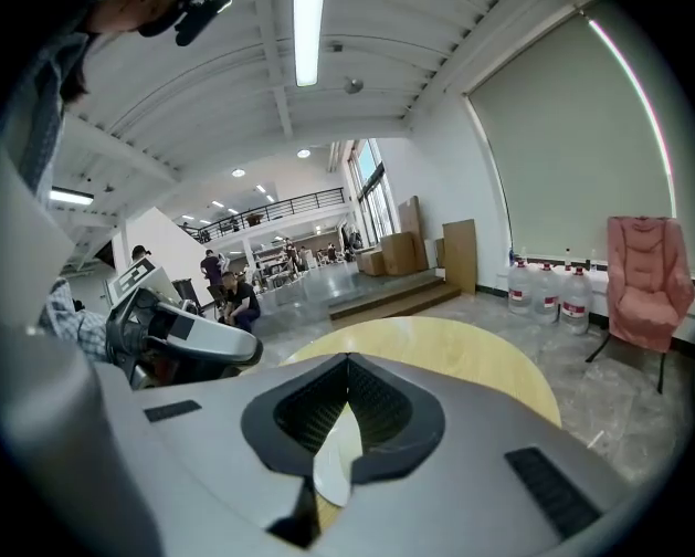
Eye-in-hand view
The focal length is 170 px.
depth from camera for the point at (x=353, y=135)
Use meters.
I'd say 1.988 m.
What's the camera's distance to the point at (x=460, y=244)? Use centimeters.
Depth: 199.3 cm.
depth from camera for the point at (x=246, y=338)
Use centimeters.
11.6 cm from the camera.
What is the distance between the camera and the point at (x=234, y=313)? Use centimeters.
192.4 cm from the camera.
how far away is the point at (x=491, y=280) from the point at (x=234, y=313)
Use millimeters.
About 3258 mm apart.
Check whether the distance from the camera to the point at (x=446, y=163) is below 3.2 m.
yes
